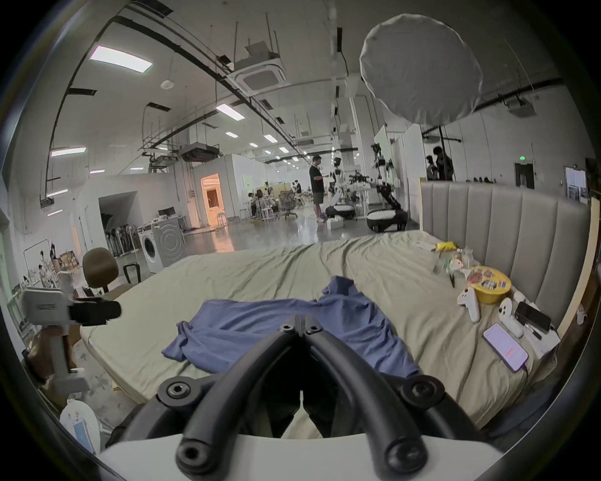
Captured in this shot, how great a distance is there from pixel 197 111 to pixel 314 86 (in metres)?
4.70

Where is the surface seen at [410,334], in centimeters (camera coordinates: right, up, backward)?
(27.8, -23.8, -35.2)

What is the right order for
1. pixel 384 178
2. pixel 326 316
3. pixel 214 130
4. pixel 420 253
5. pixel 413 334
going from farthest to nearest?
pixel 214 130, pixel 384 178, pixel 420 253, pixel 326 316, pixel 413 334

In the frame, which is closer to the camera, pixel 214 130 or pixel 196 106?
pixel 196 106

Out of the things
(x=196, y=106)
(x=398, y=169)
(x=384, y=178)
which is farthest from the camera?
(x=196, y=106)

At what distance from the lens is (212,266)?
1.06 metres

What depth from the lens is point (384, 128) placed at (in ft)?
10.09

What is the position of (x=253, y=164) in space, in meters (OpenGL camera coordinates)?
(-2.155, 3.470, -7.504)

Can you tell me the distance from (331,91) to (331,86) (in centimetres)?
37.4

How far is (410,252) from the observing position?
79.8cm

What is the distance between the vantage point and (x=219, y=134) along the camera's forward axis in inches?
264.14

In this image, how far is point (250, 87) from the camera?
2.66 metres

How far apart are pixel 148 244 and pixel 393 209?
413.9 cm

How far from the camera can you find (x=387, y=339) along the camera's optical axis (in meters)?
0.35

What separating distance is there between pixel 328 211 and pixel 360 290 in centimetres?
370.6

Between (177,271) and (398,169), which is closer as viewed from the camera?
(177,271)

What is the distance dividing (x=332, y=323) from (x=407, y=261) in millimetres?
496

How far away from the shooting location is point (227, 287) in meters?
0.75

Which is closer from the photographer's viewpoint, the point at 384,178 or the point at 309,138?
the point at 384,178

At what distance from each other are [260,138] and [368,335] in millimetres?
8386

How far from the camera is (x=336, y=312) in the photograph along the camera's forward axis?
47.2 cm

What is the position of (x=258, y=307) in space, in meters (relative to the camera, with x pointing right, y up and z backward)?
(-0.146, -0.230, -0.578)

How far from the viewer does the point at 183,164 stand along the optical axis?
641.0 cm
